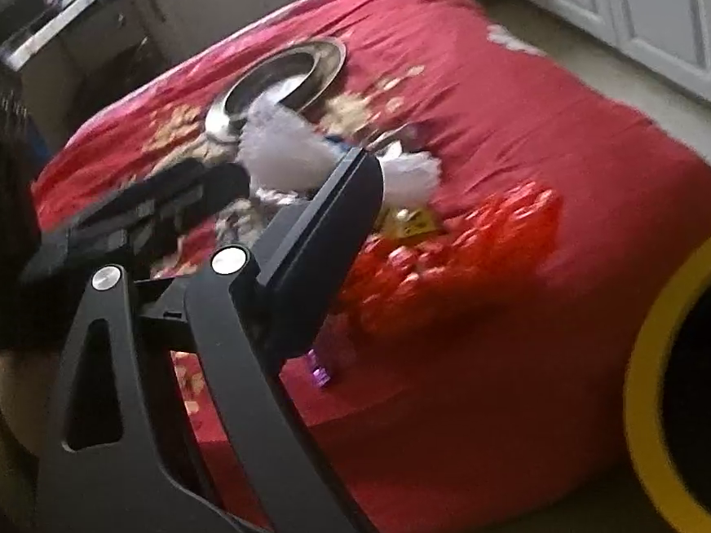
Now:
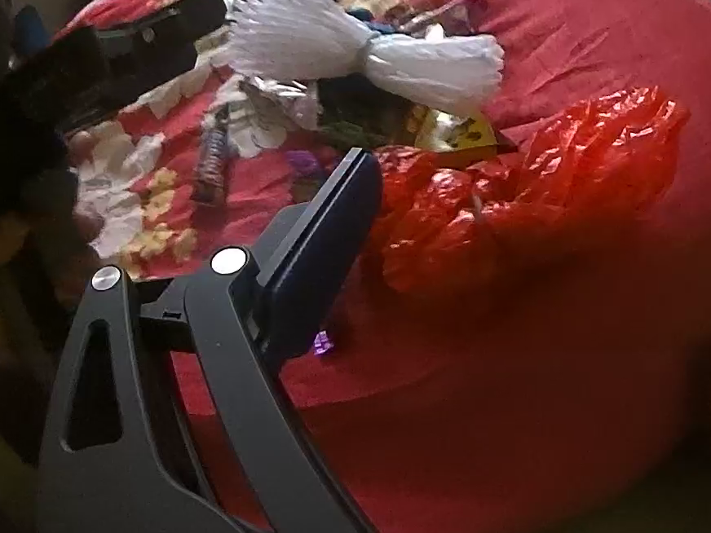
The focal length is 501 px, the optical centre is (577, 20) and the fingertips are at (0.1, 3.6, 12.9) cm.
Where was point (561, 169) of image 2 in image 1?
[474, 244]
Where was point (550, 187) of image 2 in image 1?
[468, 256]
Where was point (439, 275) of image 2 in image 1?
[397, 318]
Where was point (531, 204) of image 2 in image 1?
[455, 268]
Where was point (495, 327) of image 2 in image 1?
[443, 357]
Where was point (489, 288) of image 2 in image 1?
[431, 329]
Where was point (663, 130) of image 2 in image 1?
[540, 214]
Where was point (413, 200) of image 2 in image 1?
[378, 268]
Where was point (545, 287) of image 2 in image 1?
[477, 327]
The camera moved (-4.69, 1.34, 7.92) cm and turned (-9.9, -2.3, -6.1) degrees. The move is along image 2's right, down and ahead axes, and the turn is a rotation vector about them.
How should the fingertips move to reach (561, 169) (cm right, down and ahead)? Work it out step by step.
Match in image 1: (474, 244)
Lens distortion: too large to triangulate
Depth by eye: about 17.3 cm
Right of the camera: about -0.5 cm
Down from the camera: about 5.3 cm
From the fingertips = (right, down, depth) - fingertips = (-0.5, 5.3, 17.3) - (0.1, 3.6, 12.9) = (-0.6, 1.7, 4.4) cm
Would closing now pinch that exact spot? no
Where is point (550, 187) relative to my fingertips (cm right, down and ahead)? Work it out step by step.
Match in image 1: (468, 256)
Lens distortion: too large to triangulate
Depth by eye: about 17.0 cm
Right of the camera: about -0.9 cm
Down from the camera: about 5.9 cm
From the fingertips = (right, down, depth) - fingertips = (-0.9, 5.9, 17.0) - (0.1, 3.6, 12.9) = (-1.0, 2.3, 4.1) cm
Would closing now pinch that exact spot? no
